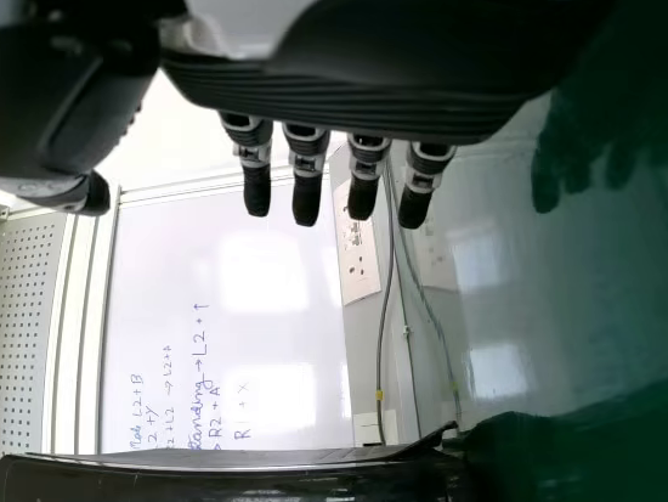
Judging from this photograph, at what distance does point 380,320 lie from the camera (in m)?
0.704

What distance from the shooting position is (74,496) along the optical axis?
17.4 centimetres

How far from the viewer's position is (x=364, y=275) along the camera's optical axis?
74.3 centimetres

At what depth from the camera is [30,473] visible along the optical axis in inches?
7.01

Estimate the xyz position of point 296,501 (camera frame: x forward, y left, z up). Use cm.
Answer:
(17.9, 1.6, -11.1)

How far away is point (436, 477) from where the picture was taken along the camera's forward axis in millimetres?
179

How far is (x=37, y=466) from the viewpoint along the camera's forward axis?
18.3cm

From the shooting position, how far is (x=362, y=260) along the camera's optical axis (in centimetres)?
75.2

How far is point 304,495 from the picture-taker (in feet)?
0.591

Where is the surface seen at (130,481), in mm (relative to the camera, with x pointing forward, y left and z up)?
(181, 96, -111)

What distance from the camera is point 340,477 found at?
184 millimetres

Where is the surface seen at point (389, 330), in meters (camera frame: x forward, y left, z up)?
(0.689, -0.086, -0.124)
